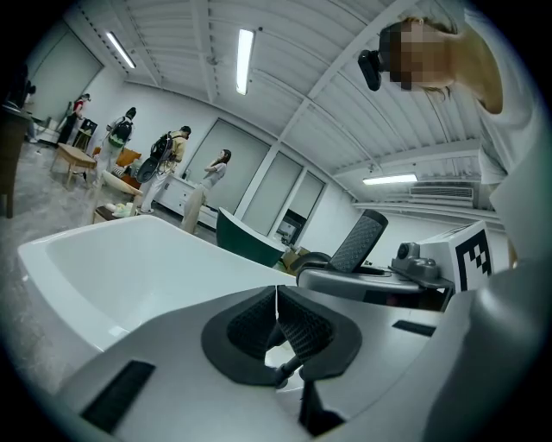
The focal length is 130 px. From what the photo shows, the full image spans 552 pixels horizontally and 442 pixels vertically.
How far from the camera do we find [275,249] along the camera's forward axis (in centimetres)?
196.2

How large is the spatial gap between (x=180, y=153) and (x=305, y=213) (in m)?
3.31

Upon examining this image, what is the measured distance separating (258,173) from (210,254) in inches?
105.24

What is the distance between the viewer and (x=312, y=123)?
7.062 ft

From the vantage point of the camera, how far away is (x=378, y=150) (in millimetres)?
1863

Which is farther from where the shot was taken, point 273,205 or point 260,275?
point 273,205

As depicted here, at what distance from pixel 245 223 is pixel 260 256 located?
149.8 centimetres

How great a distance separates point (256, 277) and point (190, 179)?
3029 mm

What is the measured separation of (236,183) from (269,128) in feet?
5.17

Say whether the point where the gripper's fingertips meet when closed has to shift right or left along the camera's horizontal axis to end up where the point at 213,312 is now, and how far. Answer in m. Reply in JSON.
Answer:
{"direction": "left", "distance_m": 0.059}

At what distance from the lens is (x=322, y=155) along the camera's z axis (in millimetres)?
3010

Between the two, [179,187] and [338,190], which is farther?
[338,190]

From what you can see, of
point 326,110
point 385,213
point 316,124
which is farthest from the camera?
point 385,213

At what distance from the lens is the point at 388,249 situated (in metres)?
2.55

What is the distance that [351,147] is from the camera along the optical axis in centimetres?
219.5

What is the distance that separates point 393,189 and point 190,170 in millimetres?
4827

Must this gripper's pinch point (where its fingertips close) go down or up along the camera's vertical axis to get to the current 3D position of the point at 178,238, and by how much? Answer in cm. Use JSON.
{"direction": "down", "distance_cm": 5.2}

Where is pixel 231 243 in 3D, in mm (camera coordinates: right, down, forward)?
(-597, 312, 1713)

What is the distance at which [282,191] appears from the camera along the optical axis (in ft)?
11.00

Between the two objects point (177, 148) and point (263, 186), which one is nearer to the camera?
point (177, 148)

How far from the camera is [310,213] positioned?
368.4 centimetres

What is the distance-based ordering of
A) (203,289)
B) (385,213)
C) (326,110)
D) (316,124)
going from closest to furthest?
(203,289)
(326,110)
(316,124)
(385,213)

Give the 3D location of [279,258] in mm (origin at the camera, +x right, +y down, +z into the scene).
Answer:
(63, 623, 2106)

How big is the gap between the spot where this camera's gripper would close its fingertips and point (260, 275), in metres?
0.81

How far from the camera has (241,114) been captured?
2.51 metres

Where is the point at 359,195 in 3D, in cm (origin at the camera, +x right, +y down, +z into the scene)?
(256.9, -78.5, 353.2)

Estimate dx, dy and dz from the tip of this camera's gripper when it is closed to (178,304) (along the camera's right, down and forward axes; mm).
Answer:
(-636, 491, 536)
